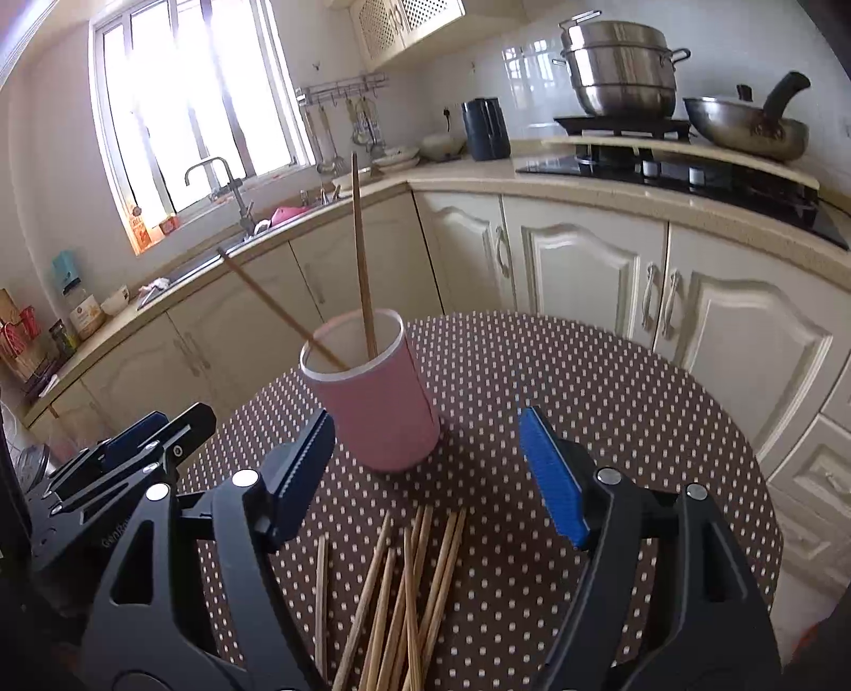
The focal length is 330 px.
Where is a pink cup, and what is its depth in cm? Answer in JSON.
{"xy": [382, 411], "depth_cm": 22.0}
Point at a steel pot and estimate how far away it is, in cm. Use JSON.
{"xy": [604, 85], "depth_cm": 50.7}
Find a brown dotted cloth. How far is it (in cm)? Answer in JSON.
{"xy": [642, 416], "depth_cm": 23.1}
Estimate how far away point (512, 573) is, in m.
0.164
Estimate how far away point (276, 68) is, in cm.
107.4
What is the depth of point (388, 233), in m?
1.053
